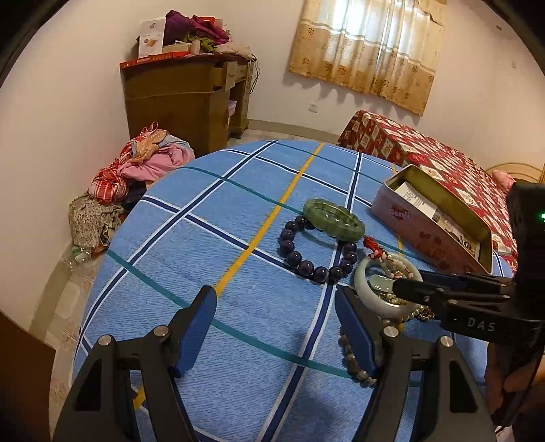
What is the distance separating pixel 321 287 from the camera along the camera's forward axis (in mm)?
173

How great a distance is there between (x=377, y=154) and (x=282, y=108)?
145.8cm

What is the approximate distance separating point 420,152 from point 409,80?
1626mm

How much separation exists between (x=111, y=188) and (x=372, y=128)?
1.323 m

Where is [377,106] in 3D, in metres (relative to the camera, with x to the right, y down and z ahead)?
(1.078, -1.348, 1.704)

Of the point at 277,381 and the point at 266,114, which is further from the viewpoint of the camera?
the point at 266,114

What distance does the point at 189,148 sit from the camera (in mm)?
999

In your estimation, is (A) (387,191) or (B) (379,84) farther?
(B) (379,84)

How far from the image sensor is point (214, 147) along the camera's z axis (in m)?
1.142

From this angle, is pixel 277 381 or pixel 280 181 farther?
pixel 280 181

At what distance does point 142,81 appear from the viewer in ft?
2.416

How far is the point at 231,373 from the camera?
111mm

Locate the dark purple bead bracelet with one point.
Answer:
[316, 251]

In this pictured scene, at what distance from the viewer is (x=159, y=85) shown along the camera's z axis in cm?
76.9

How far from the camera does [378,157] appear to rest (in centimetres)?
82.7

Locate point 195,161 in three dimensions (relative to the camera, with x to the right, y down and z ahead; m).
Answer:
(-0.113, -0.104, 0.271)

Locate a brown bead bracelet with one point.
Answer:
[354, 360]

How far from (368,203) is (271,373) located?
0.828ft

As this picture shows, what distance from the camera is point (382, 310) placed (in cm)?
15.0

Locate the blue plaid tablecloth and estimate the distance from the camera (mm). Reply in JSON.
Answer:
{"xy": [211, 217], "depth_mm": 203}

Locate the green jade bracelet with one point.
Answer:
(332, 217)
